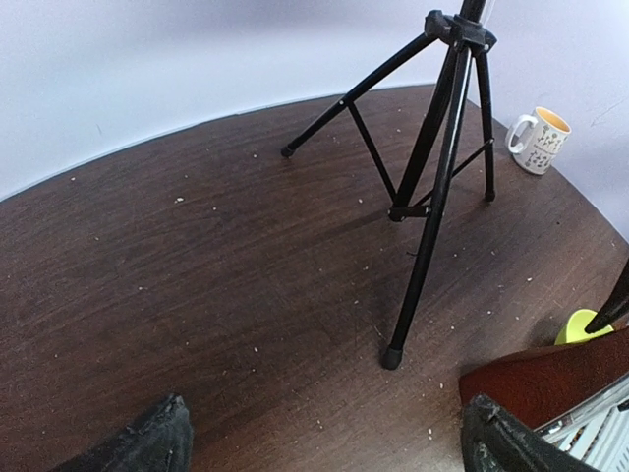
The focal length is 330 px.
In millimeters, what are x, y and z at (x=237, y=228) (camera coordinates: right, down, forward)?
(-107, -22, 406)

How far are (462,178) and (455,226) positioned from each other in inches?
4.94

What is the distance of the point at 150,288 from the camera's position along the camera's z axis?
0.34 meters

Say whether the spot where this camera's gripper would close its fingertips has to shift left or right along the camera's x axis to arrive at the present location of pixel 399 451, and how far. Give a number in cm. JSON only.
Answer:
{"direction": "right", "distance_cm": 7.1}

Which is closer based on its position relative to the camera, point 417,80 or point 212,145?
point 212,145

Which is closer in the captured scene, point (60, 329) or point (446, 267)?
point (60, 329)

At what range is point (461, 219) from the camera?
467 millimetres

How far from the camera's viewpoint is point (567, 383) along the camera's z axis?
0.608 ft

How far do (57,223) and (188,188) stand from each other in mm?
209

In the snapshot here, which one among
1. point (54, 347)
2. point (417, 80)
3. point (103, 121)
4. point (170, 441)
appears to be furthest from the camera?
point (417, 80)

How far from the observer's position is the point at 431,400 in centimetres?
30.1

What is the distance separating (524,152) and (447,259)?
35.2 cm

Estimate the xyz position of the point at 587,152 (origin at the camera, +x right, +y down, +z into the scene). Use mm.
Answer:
(622, -219, 589)

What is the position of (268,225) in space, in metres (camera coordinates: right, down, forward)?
(-0.068, -0.026, 0.415)

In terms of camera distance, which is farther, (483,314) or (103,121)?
(103,121)

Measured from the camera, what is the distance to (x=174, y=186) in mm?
438

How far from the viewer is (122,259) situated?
14.01 inches

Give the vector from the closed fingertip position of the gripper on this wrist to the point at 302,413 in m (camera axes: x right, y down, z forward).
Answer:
(-0.021, 0.103, 0.190)

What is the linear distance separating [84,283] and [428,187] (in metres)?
0.51

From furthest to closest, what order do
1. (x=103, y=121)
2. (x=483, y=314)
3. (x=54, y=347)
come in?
1. (x=103, y=121)
2. (x=483, y=314)
3. (x=54, y=347)

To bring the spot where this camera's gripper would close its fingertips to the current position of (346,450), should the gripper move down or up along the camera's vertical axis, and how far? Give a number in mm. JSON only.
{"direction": "down", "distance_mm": 135}

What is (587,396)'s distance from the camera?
0.17 meters

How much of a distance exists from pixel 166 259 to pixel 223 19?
0.40 meters

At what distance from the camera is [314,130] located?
43.0cm

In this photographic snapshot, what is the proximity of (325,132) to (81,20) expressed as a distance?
449 millimetres

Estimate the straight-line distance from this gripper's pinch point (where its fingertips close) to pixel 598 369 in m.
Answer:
0.20

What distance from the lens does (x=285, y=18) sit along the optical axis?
19.48 inches
